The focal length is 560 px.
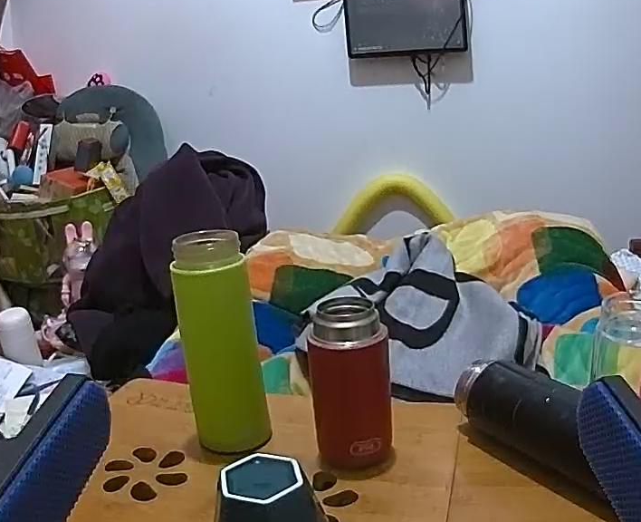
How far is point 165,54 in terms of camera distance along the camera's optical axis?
200.1cm

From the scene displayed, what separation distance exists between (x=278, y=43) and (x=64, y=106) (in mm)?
932

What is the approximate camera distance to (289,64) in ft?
6.257

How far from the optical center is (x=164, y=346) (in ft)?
2.950

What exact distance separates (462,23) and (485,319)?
1.285 meters

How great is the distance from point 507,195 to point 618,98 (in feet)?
1.726

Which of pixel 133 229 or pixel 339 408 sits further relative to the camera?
pixel 133 229

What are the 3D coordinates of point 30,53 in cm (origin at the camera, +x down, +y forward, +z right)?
(-90.2, 213.8, -130.8)

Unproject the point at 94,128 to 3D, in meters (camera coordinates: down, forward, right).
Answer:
(-0.493, 1.964, -0.862)

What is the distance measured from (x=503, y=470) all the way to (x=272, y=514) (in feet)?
0.707

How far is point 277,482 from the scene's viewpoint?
27.3 cm

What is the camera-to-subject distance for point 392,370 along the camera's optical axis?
63.9 centimetres

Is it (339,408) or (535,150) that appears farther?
(535,150)

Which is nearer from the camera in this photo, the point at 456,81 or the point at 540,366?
the point at 540,366

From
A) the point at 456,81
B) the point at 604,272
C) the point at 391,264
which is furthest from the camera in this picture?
the point at 456,81

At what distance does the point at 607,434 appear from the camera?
100 millimetres

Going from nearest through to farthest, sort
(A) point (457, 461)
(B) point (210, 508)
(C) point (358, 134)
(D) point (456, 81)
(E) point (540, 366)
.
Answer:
(B) point (210, 508), (A) point (457, 461), (E) point (540, 366), (D) point (456, 81), (C) point (358, 134)

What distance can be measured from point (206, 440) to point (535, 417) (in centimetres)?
26.8

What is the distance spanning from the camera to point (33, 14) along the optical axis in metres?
2.082

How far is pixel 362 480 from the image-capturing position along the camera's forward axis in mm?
406

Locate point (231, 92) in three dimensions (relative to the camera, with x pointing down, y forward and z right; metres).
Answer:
(-0.618, 1.992, -0.334)

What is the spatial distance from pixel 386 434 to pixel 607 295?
633mm

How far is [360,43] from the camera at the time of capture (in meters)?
1.758
